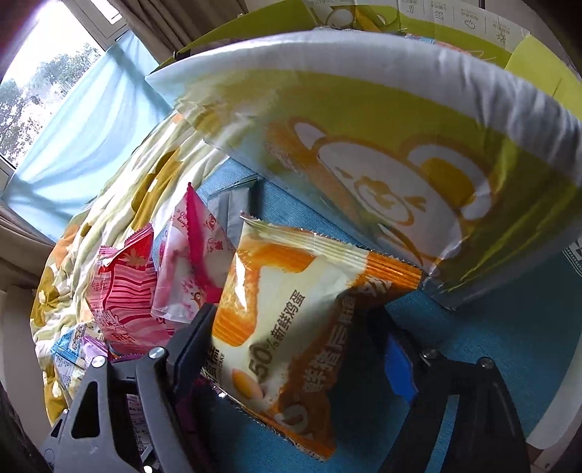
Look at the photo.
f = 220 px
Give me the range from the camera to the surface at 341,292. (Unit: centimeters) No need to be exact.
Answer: 7 centimeters
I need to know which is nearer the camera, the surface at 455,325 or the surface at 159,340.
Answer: the surface at 455,325
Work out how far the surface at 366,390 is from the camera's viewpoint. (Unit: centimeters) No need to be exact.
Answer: 10 centimeters
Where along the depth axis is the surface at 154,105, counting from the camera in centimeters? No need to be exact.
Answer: 88 centimeters
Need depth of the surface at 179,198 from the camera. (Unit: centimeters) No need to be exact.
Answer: 45 centimeters
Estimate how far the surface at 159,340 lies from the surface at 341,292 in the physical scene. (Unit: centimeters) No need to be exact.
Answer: 12 centimeters
